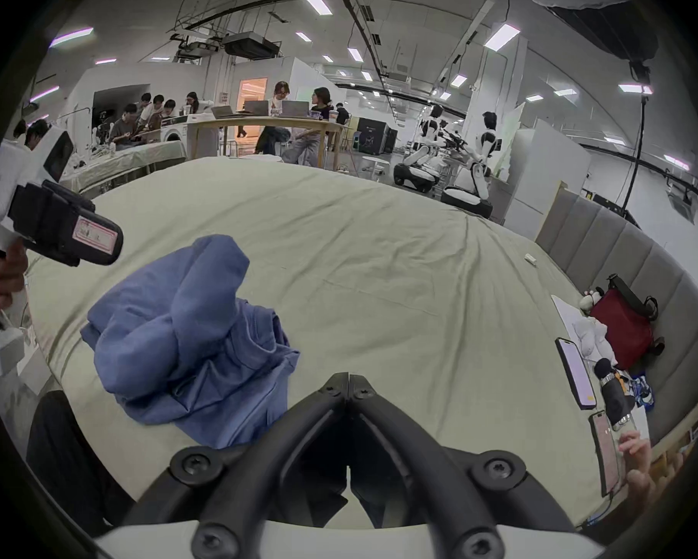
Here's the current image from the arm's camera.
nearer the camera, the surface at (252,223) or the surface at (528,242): The surface at (252,223)
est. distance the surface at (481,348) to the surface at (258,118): 214.0 centimetres
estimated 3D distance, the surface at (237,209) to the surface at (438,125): 353.3 centimetres
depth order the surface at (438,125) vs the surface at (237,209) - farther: The surface at (438,125)
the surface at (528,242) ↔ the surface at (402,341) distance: 103.7 centimetres
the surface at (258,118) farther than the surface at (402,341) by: 120.5 centimetres
